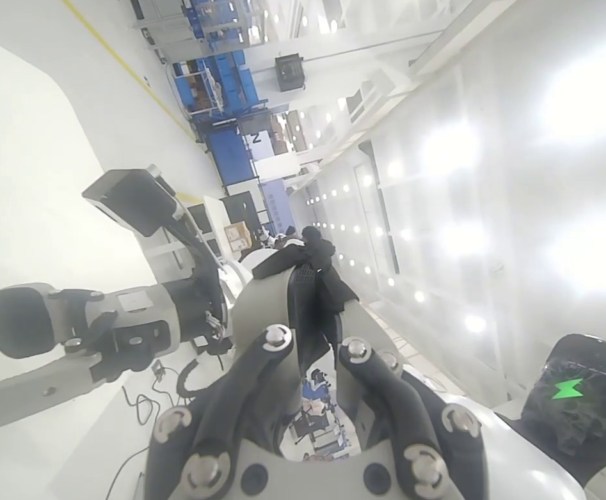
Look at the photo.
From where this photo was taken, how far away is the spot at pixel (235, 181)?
7.02 metres
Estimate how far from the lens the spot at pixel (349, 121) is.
7.26 metres
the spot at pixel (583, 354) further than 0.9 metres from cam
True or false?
False
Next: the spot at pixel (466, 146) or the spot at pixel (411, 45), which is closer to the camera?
The spot at pixel (466, 146)
